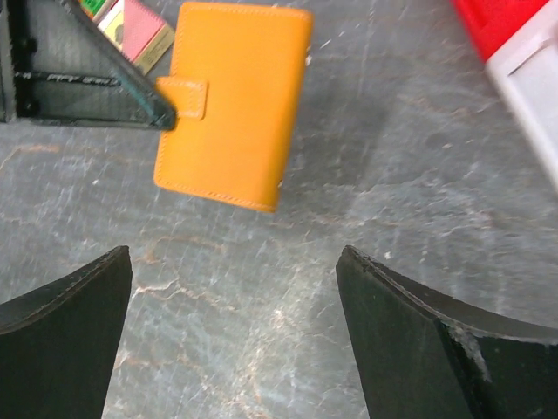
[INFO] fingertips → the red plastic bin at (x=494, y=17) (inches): 7.4
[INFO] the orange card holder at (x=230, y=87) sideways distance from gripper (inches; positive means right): -0.1
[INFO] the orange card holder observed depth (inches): 7.9
